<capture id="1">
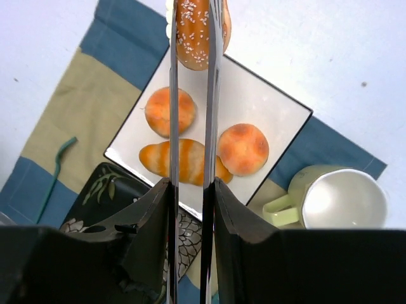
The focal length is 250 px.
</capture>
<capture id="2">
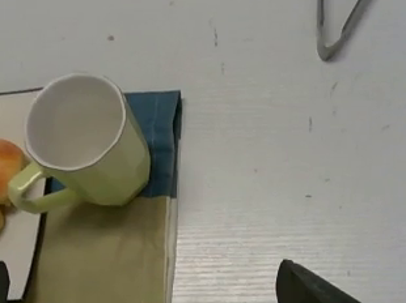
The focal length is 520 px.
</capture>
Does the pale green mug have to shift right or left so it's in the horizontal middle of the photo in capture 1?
left
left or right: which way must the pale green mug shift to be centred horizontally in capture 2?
right
